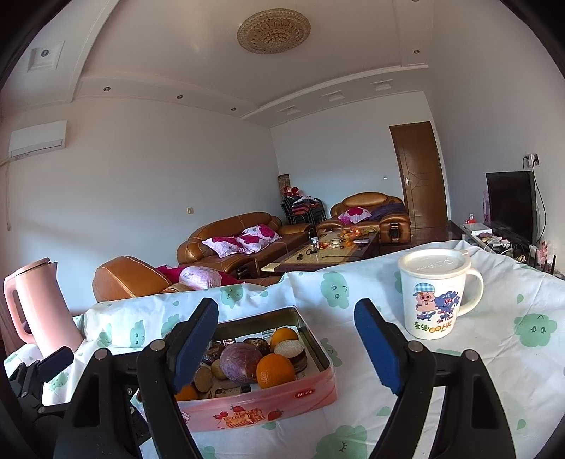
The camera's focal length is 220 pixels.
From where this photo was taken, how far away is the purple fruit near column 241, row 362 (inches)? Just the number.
7.6
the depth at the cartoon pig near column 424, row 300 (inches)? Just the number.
7.9
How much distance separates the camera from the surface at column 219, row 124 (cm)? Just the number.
333.2
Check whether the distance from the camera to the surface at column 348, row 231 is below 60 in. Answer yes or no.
No
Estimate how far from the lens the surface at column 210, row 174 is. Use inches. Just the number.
125.2
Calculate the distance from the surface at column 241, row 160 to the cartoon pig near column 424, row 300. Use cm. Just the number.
405.8
